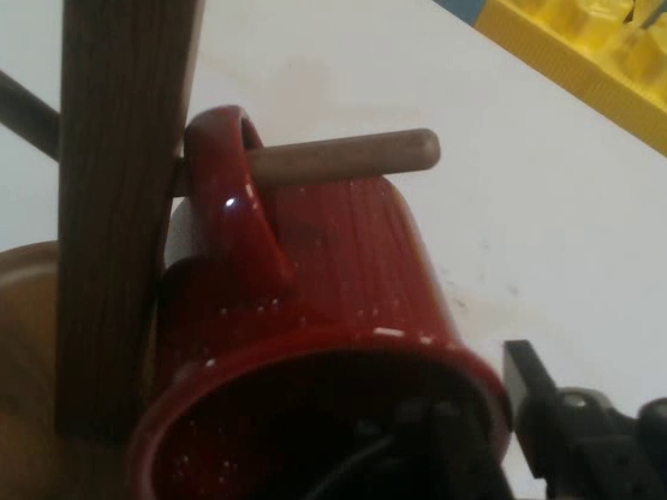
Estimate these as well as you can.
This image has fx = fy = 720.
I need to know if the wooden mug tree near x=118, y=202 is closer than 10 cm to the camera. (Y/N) N
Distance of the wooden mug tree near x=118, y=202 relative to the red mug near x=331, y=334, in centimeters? Around 6 cm, point to point.
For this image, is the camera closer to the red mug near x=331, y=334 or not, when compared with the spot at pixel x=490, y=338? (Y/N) Y
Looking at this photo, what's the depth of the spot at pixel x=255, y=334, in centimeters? It's 15 cm away.
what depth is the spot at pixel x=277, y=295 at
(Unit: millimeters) Its depth is about 157 mm.
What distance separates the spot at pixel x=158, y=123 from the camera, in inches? Roughly 6 in from the viewpoint.
